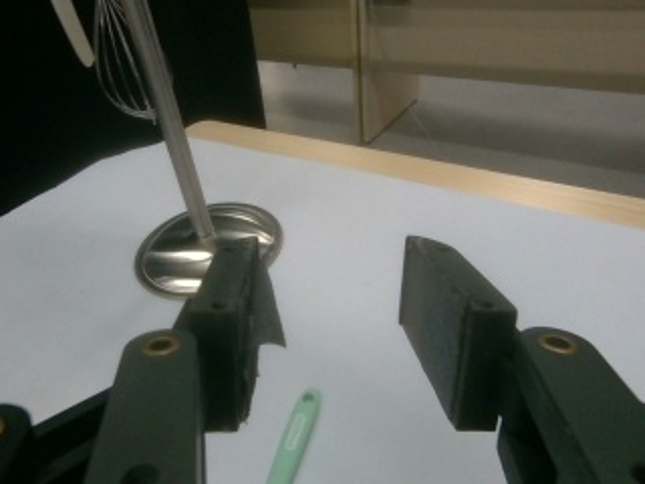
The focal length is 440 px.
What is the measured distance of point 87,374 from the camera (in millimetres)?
317

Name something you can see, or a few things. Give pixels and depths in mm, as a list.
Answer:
- brush handle [295,444]: 264 mm

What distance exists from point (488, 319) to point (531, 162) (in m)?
1.93

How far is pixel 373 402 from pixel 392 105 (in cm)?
200.6

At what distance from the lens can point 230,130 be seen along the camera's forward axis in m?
0.68

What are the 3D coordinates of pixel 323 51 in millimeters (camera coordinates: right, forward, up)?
(1, 1858, 808)

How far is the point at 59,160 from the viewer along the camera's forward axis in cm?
61.3

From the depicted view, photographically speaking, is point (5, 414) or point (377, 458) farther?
point (377, 458)

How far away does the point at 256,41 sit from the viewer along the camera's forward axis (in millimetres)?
1990

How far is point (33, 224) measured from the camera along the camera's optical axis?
0.48 metres

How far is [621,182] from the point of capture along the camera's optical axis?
163.8cm

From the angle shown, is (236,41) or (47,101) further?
(236,41)

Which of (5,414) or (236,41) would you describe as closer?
(5,414)

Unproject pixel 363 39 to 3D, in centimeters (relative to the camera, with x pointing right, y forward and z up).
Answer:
(16.0, 173.9, 80.0)

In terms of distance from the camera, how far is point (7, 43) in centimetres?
53.4

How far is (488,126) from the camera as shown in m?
2.07

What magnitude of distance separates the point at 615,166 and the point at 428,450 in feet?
6.04

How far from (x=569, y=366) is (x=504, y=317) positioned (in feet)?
0.04
